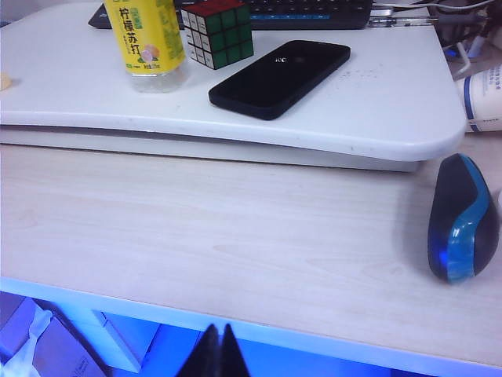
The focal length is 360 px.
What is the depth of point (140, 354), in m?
0.947
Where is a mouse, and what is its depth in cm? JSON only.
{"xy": [461, 219], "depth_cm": 22.0}
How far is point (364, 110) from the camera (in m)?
0.315
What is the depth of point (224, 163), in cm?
37.4
